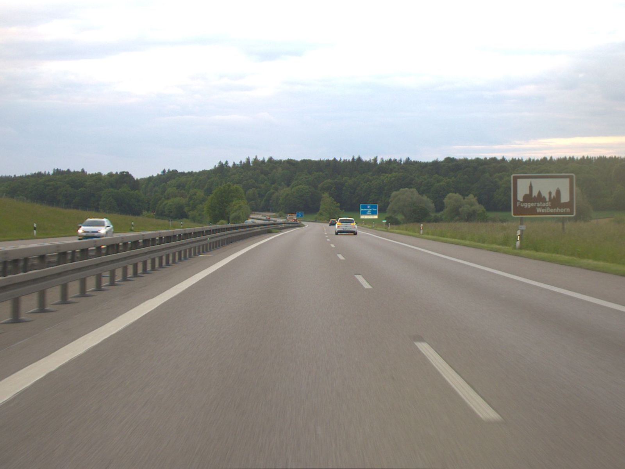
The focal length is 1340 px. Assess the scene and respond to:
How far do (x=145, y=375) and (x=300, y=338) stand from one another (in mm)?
4166

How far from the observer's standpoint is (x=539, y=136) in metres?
63.7

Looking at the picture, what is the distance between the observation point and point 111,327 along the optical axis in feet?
58.3

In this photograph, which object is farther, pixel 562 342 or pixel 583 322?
pixel 583 322

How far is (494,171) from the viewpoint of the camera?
6379 cm

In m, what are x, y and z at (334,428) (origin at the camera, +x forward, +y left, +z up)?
(9.64, -0.16, -1.39)

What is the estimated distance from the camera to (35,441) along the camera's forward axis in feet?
29.5

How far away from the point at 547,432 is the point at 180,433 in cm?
258

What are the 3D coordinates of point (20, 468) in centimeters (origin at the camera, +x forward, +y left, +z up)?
(804, 175, -139)

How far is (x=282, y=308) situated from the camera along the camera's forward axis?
70.8ft

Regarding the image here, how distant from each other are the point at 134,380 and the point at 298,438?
11.4 ft

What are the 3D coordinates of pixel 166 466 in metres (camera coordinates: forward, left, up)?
(8.04, 0.87, -1.38)

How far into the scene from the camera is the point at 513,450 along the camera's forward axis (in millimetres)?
8628

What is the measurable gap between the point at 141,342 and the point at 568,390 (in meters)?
5.91

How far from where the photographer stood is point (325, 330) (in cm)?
1748

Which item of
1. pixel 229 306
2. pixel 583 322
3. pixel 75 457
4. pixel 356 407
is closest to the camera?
pixel 75 457

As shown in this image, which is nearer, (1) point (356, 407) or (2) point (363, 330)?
(1) point (356, 407)

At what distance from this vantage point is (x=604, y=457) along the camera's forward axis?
853cm

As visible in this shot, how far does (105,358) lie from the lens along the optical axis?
553 inches

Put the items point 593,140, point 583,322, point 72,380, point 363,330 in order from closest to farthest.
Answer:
point 72,380 < point 363,330 < point 583,322 < point 593,140

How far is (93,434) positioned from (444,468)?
2556 mm

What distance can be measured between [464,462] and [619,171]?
5647 centimetres

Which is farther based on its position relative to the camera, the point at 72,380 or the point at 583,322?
the point at 583,322
